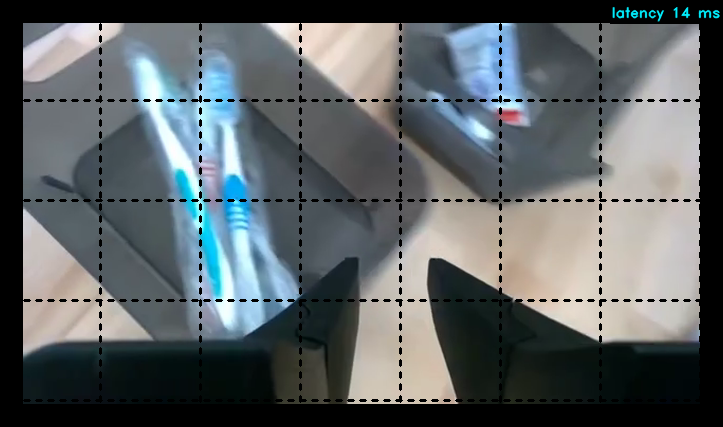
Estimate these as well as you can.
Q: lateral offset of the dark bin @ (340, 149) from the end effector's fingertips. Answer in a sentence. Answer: It comes to 2.6 cm left.
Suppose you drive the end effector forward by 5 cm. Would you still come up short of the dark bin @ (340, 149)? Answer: yep
